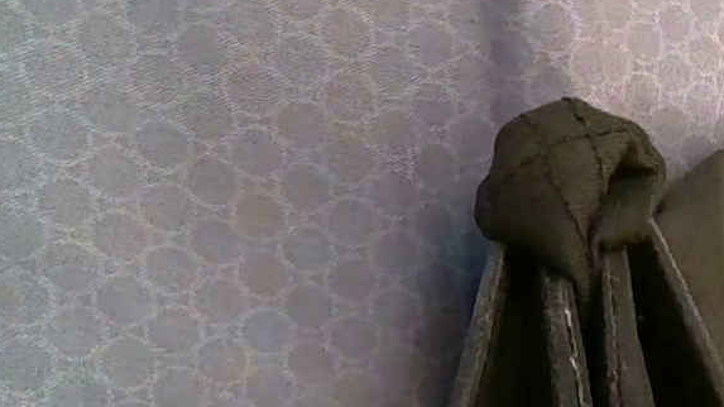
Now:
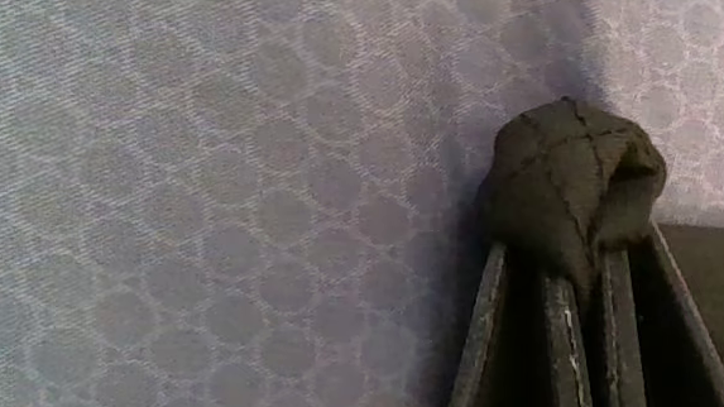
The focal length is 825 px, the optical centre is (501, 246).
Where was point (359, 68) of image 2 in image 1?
[373, 62]
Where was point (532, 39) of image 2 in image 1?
[524, 38]
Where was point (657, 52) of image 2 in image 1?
[637, 50]
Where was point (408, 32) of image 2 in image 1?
[415, 31]
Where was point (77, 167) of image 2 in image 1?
[135, 143]
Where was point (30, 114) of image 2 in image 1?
[98, 98]
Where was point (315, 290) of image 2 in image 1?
[334, 253]
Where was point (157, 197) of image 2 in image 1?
[201, 170]
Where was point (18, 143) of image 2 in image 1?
[87, 123]
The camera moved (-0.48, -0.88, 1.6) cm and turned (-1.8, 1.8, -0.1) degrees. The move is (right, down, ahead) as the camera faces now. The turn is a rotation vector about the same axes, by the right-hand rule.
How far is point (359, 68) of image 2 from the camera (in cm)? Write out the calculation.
Same point in image 1: (373, 62)
Lens distortion: small
Corrected for the turn = (373, 62) rotated by (1.8, -1.8, 0.1) degrees = (346, 33)
Disparity in y = 33 - 68 = -35 px
Pixels from centre = 33 - 246 = -213 px
Depth = (focal length · move down - pixels from centre · move ahead) / disparity = (825 · (-0.88) - (-213) · 1.6) / (-35) = (-726 - (-340.8)) / (-35) = -385.2 / (-35) = 11.0 cm
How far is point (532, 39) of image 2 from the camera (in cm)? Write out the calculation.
Same point in image 1: (524, 38)
Lens distortion: small
Corrected for the turn = (524, 38) rotated by (1.8, -1.8, 0.1) degrees = (499, 10)
Disparity in x = 499 - 532 = -33 px
Pixels from centre = 499 - 501 = -2 px
Depth = (focal length · move right - pixels from centre · move ahead) / disparity = (825 · (-0.48) - (-2) · 1.6) / (-33) = (-396 - (-3.2)) / (-33) = -392.8 / (-33) = 11.9 cm
